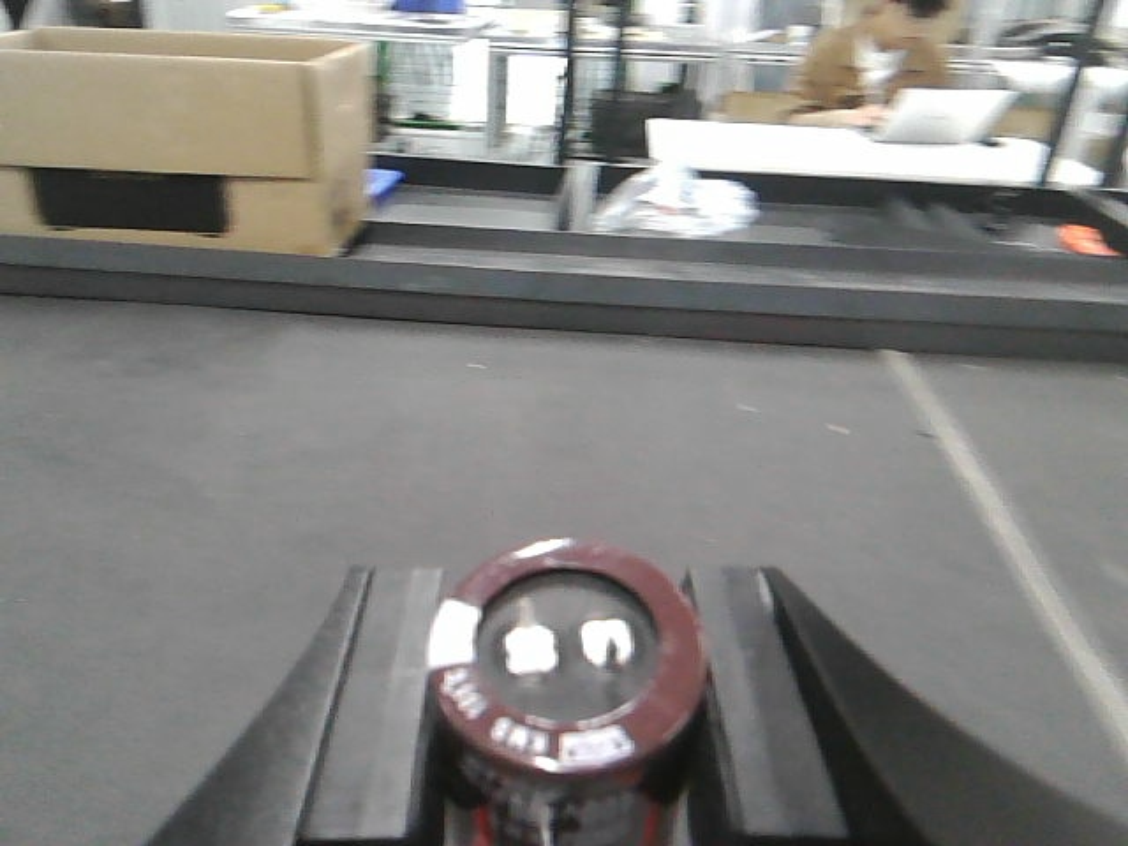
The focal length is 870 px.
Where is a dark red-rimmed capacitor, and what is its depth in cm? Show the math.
Location: (566, 653)
Edges: (432, 692), (702, 692)
Apparent size = 702 - 432 = 270 px
Physical size: about 2.7 cm
Distance = focal length * physical size / apparent size = 870 * 2.7 / 270 = 8.7 cm
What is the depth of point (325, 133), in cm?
107.5
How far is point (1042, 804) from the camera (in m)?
0.067
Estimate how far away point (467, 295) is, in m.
1.073
